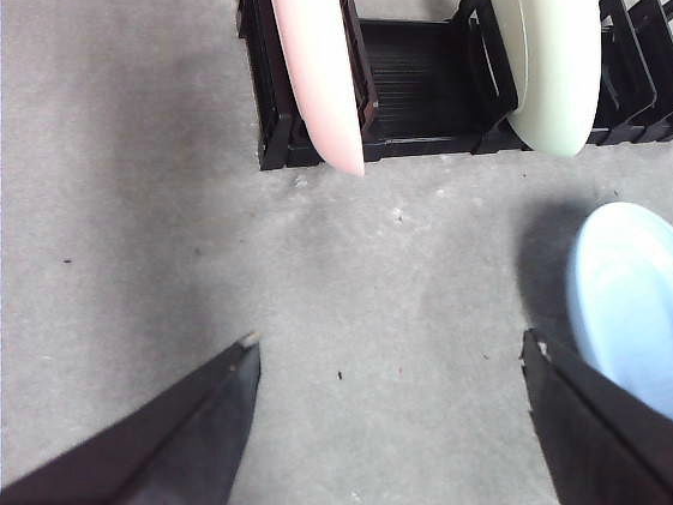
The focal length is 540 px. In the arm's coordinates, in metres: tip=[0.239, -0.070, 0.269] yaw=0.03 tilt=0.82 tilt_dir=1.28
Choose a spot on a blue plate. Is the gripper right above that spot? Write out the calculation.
Blue plate: pixel (654, 326)
Spot straight below the gripper: (269, 417)
Error right in the image ~ 0.315 m
Error up in the image ~ 0.076 m
Image right, in the arm's axes = (cos(yaw), sin(yaw)) = (cos(0.03), sin(0.03)) = (1.000, 0.030)
Image up, in the arm's axes = (-sin(yaw), cos(yaw)) = (-0.030, 1.000)
Move = error right * image right + error up * image up = 0.315 * (1.000, 0.030) + 0.076 * (-0.030, 1.000) = (0.313, 0.085) m
Goal = tip + move = (0.239, -0.070) + (0.313, 0.085) = (0.552, 0.015) m
Length of the move = sqrt(0.313**2 + 0.085**2) = 0.324 m
Lined up (within 0.02 m)? 0.324 >= 0.02, so no
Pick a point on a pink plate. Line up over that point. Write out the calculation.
Pink plate: pixel (313, 37)
Spot straight below the gripper: (269, 417)
Error right in the image ~ -0.012 m (as if seen from straight overhead; perspective puts the point's pixel right of the landing spot)
Error up in the image ~ 0.149 m
Image right, in the arm's axes = (cos(yaw), sin(yaw)) = (cos(0.03), sin(0.03)) = (1.000, 0.030)
Image up, in the arm's axes = (-sin(yaw), cos(yaw)) = (-0.030, 1.000)
Move = error right * image right + error up * image up = -0.012 * (1.000, 0.030) + 0.149 * (-0.030, 1.000) = (-0.016, 0.149) m
Goal = tip + move = (0.239, -0.070) + (-0.016, 0.149) = (0.223, 0.079) m
Length of the move = sqrt((-0.016)**2 + 0.149**2) = 0.150 m
Lined up before moving (within 0.02 m)? 0.150 >= 0.02, so no
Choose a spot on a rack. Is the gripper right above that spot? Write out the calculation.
Rack: pixel (420, 86)
Spot straight below the gripper: (269, 417)
Error right in the image ~ 0.100 m
Error up in the image ~ 0.254 m
Image right, in the arm's axes = (cos(yaw), sin(yaw)) = (cos(0.03), sin(0.03)) = (1.000, 0.030)
Image up, in the arm's axes = (-sin(yaw), cos(yaw)) = (-0.030, 1.000)
Move = error right * image right + error up * image up = 0.100 * (1.000, 0.030) + 0.254 * (-0.030, 1.000) = (0.092, 0.257) m
Goal = tip + move = (0.239, -0.070) + (0.092, 0.257) = (0.331, 0.187) m
Length of the move = sqrt(0.092**2 + 0.257**2) = 0.273 m
Lined up (within 0.02 m)? 0.273 >= 0.02, so no
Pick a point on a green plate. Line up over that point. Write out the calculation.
Green plate: pixel (546, 37)
Spot straight below the gripper: (269, 417)
Error right in the image ~ 0.121 m
Error up in the image ~ 0.193 m
Image right, in the arm's axes = (cos(yaw), sin(yaw)) = (cos(0.03), sin(0.03)) = (1.000, 0.030)
Image up, in the arm's axes = (-sin(yaw), cos(yaw)) = (-0.030, 1.000)
Move = error right * image right + error up * image up = 0.121 * (1.000, 0.030) + 0.193 * (-0.030, 1.000) = (0.115, 0.197) m
Goal = tip + move = (0.239, -0.070) + (0.115, 0.197) = (0.354, 0.127) m
Length of the move = sqrt(0.115**2 + 0.197**2) = 0.228 m
Lined up before moving (within 0.02 m)? 0.228 >= 0.02, so no
